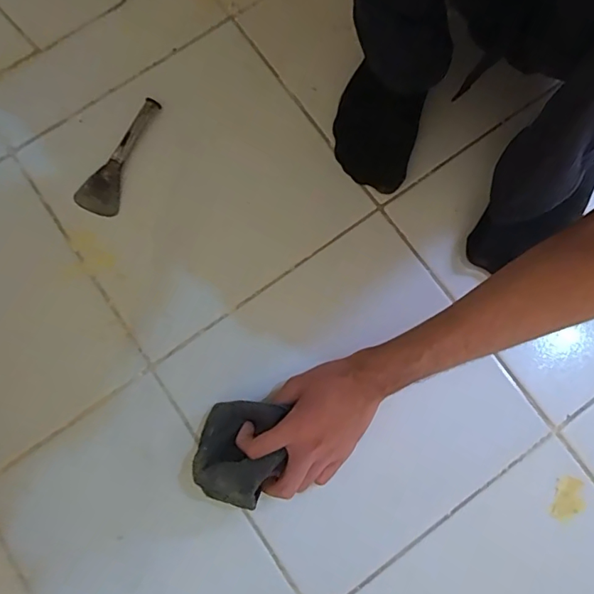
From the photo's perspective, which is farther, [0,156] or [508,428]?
[0,156]

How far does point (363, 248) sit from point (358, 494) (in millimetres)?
259

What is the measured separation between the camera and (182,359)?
1.773ft

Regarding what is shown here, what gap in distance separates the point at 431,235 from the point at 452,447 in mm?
227

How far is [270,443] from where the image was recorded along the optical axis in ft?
1.50

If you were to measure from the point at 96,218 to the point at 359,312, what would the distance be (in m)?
0.31

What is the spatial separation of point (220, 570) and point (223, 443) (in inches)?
5.07

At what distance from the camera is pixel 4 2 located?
0.54 metres

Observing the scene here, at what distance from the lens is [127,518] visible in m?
0.51

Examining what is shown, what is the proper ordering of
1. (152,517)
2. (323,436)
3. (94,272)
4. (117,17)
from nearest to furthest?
1. (323,436)
2. (152,517)
3. (94,272)
4. (117,17)

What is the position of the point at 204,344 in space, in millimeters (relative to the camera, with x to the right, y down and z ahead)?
(-94, 50, 539)

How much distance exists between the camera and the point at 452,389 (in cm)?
51.6

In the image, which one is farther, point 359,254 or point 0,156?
point 0,156

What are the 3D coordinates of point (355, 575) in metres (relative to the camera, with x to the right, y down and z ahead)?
(0.058, 0.269, 0.476)

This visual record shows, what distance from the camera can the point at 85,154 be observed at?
59.1cm

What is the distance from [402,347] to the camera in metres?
0.45

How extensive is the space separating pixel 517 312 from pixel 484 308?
29 mm

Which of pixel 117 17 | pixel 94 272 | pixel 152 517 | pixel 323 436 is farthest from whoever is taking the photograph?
pixel 117 17

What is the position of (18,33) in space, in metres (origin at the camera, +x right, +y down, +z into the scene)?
(-0.302, -0.290, 0.596)

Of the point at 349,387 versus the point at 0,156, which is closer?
the point at 349,387

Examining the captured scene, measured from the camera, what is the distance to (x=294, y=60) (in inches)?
23.29

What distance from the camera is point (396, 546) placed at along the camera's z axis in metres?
0.48
